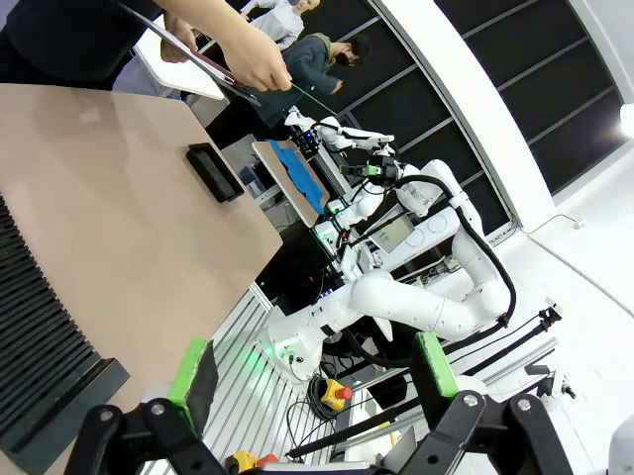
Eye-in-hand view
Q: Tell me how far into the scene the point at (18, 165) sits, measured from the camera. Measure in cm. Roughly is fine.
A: 39cm.
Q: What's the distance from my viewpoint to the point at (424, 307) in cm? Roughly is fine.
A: 89cm.
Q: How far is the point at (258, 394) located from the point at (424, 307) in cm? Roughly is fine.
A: 48cm.
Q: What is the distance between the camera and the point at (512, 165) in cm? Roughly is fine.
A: 428cm.
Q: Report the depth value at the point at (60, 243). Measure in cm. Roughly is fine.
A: 42cm.
